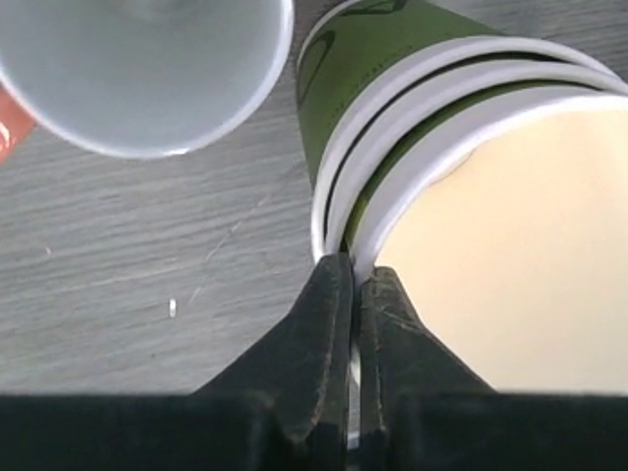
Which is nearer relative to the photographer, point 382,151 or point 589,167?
point 382,151

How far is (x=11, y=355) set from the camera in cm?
29.9

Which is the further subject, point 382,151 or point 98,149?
point 98,149

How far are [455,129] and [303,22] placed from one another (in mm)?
138

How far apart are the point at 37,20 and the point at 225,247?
13.6 cm

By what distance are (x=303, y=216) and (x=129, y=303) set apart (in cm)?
7.9

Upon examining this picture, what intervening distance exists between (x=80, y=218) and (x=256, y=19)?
129mm

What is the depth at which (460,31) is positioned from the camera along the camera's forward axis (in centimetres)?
17.6

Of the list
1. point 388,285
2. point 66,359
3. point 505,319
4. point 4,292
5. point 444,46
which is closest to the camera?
point 388,285

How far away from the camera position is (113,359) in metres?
0.309

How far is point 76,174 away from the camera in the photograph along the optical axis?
26.6 centimetres

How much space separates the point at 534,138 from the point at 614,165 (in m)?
0.024

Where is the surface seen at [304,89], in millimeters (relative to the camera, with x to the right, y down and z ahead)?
(-3, -47, 227)

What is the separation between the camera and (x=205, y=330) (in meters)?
0.310

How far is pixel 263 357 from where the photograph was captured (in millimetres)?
94

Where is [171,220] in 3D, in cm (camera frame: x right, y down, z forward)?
(-5.5, -0.6, 28.2)

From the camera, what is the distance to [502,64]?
144 millimetres

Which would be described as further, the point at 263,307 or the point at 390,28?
the point at 263,307

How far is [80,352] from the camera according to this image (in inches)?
11.99

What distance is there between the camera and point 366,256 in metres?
0.134

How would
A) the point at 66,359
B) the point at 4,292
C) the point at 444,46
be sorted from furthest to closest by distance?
the point at 66,359
the point at 4,292
the point at 444,46

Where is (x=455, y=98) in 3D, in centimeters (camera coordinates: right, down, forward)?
(2.8, -2.7, 13.9)
